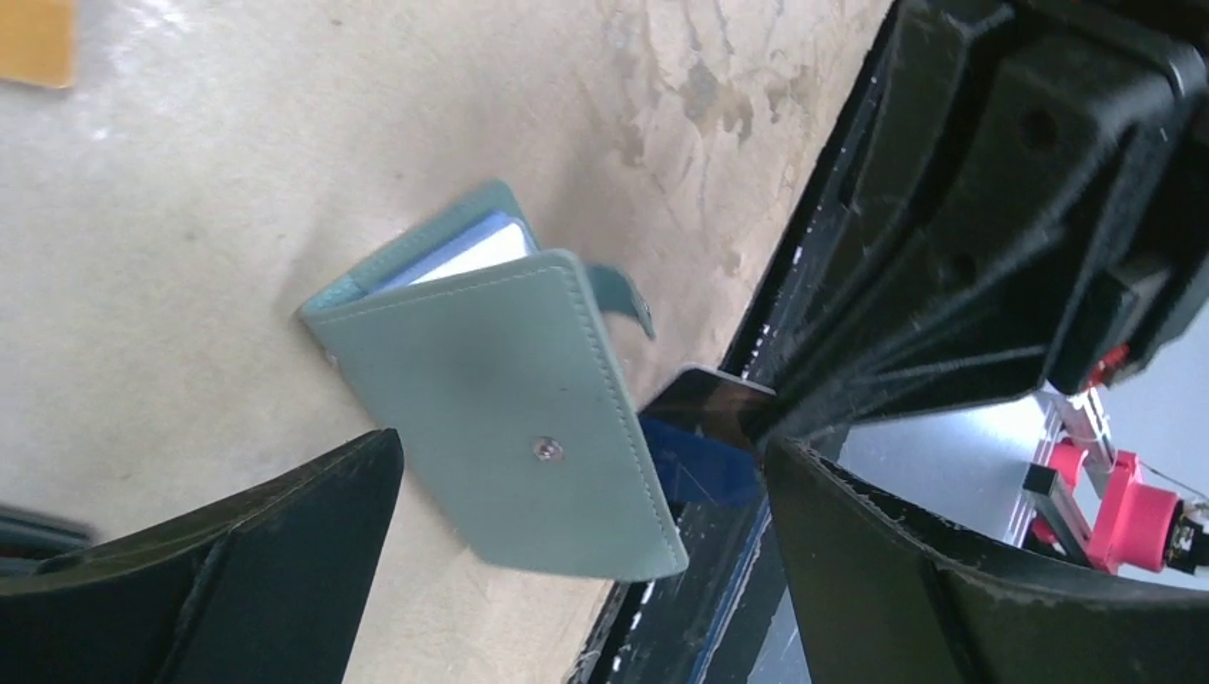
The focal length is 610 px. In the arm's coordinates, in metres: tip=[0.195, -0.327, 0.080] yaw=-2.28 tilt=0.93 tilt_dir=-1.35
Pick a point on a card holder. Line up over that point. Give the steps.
Card holder: pixel (472, 352)
Going straight down, the gripper lands at: (549, 435)
Gap right in the image ≈ -0.016 m
Gap up in the image ≈ 0.022 m
Image right, in the arm's axes = (cos(yaw), sin(yaw)) = (cos(-2.28), sin(-2.28)) = (-0.651, -0.759)
Image up, in the arm's axes = (-sin(yaw), cos(yaw)) = (0.759, -0.651)
Move = gap right * image right + gap up * image up = -0.016 * (-0.651, -0.759) + 0.022 * (0.759, -0.651) = (0.027, -0.002) m
Goal = tip + move = (0.195, -0.327) + (0.027, -0.002) = (0.222, -0.329) m
Distance to move = sqrt(0.027^2 + (-0.002)^2) = 0.027 m
Lined up to begin with (within 0.02 m)? 0.027 >= 0.02, so no
